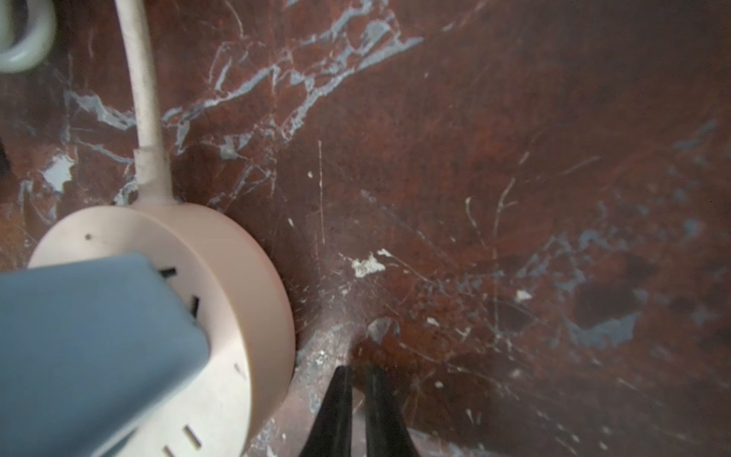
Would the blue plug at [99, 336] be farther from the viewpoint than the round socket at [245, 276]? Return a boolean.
false
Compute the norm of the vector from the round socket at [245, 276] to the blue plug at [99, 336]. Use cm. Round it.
I get 4 cm.
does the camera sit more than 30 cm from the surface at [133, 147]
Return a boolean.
false
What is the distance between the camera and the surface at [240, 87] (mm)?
Looks like 100 mm.
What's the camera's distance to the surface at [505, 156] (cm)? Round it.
Around 8 cm.
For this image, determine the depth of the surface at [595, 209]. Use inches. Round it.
The camera is 3 in from the surface at [595, 209].
